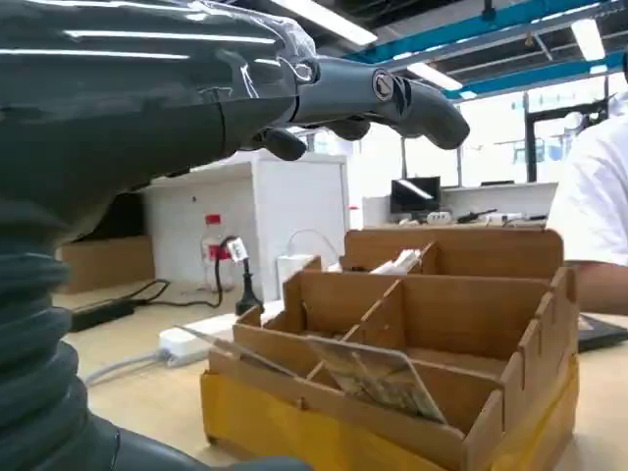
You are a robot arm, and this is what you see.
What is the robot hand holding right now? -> Nothing that can be seen.
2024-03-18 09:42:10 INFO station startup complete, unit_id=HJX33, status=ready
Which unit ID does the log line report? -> HJX33
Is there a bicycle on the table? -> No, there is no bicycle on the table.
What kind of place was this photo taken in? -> It looks like an indoor workshop or lab with bright ceiling lights and large windows.
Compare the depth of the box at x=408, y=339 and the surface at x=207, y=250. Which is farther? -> The surface at x=207, y=250
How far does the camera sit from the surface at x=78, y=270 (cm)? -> 104.8 cm
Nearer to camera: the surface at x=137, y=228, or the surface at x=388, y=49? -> The surface at x=137, y=228
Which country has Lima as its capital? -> Lima is the capital of Peru.
